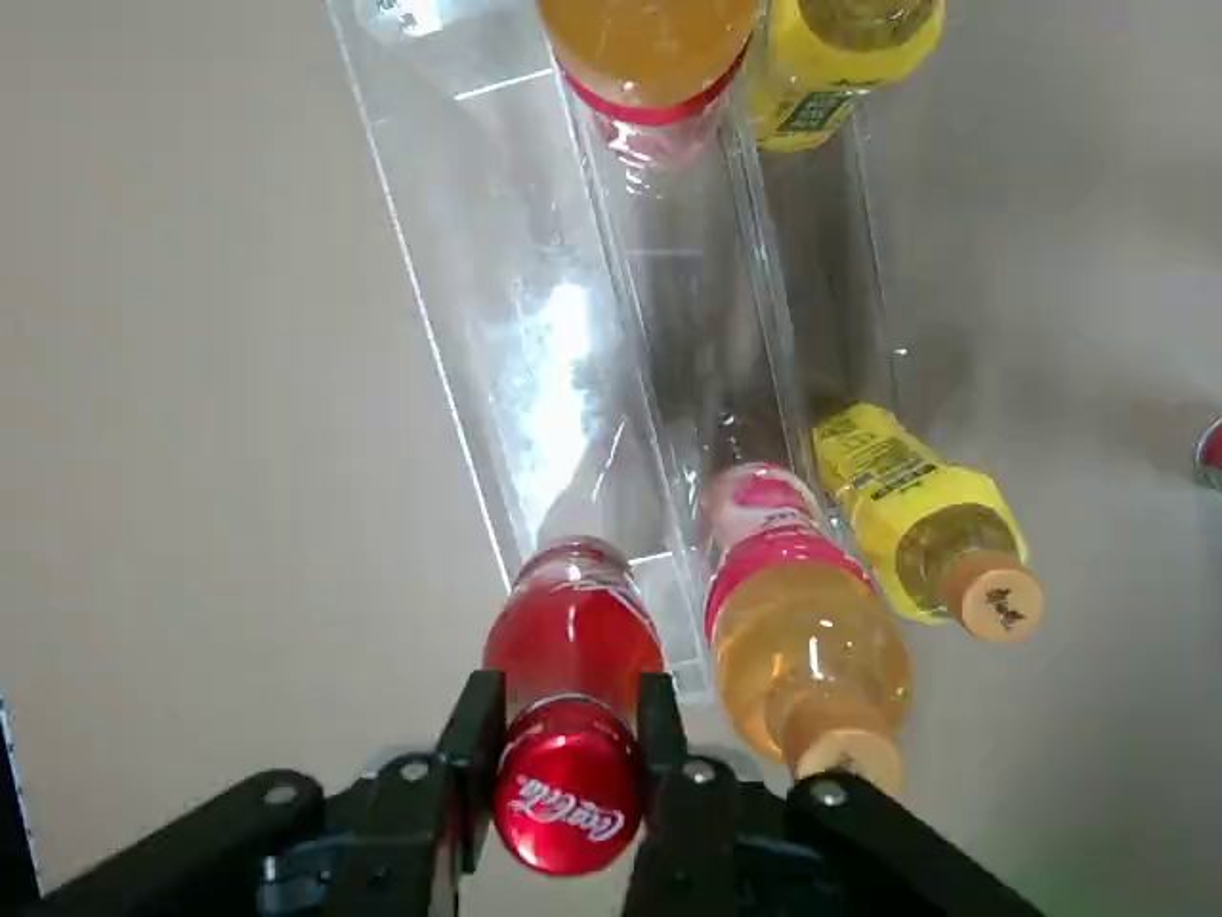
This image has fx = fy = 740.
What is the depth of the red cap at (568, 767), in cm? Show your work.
Actual size ≈ 3.0 cm
Edges: (568, 698), (568, 874)
Size in the image = 874 - 698 = 176 px
Distance from the camera = focal length · actual size / size in the image = 740 · 3.0 / 176 = 12.6 cm
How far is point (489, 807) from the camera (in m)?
0.131
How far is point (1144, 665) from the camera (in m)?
0.497
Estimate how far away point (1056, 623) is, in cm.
49.4
